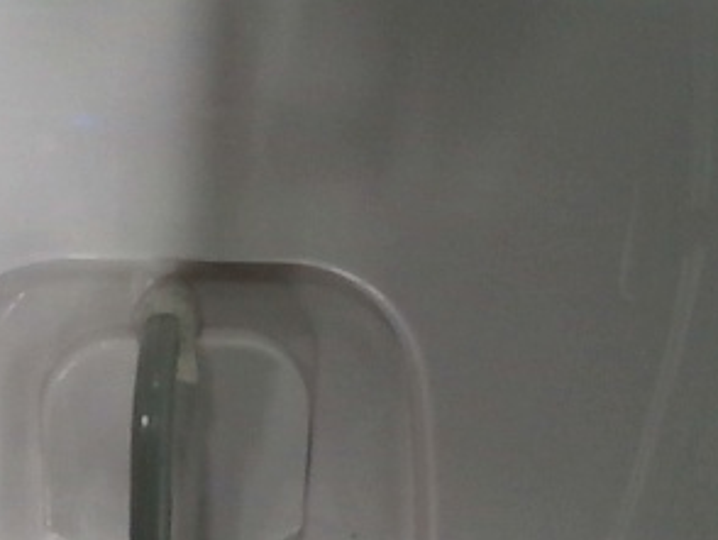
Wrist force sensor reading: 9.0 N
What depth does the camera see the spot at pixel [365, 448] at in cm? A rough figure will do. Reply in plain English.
Somewhere near 22 cm.
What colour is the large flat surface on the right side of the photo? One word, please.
Grey
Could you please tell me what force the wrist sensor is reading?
The wrist force sensor is reading 9.0 N.
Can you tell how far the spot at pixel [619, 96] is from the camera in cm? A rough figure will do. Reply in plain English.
Close to 22 cm.
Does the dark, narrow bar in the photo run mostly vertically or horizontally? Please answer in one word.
Vertically
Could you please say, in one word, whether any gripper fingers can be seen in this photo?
No
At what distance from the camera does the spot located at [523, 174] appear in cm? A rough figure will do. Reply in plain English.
22 cm.
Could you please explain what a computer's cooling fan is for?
A cooling fan moves air through the computer to carry heat away from its components.
